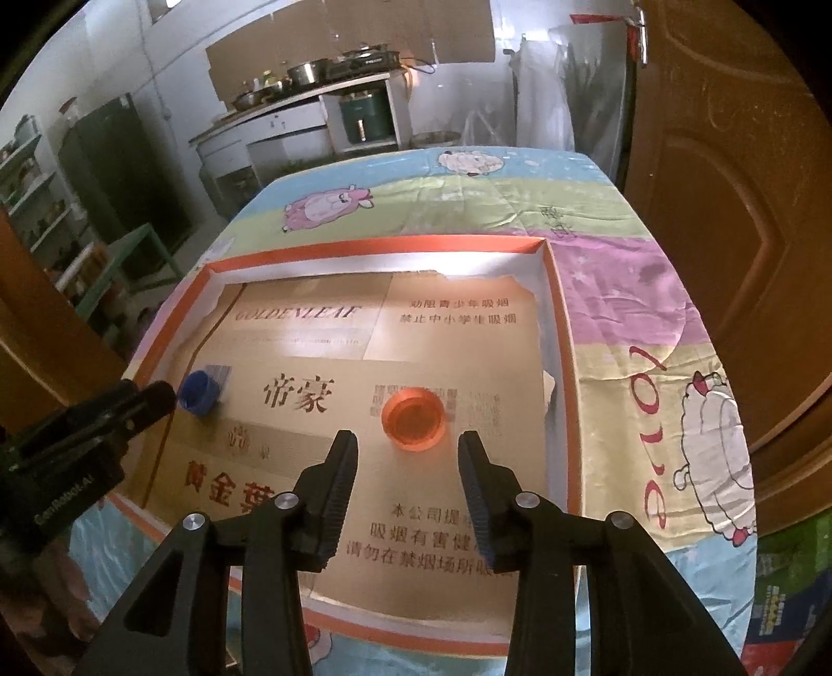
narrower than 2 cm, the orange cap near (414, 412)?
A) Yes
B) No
B) No
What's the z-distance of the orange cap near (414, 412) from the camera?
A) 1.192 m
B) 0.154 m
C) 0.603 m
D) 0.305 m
B) 0.154 m
